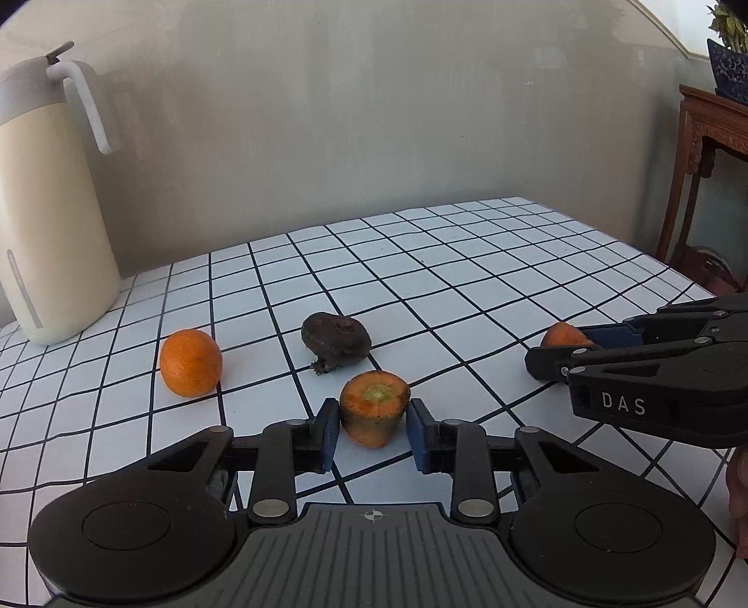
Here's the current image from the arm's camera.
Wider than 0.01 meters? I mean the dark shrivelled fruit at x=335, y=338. Yes.
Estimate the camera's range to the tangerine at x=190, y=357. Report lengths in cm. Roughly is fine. 17 centimeters from the camera.
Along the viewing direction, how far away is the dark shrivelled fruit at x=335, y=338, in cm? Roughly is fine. 20 centimeters.
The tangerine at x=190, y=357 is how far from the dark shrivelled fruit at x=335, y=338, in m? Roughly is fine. I'd say 0.08 meters.
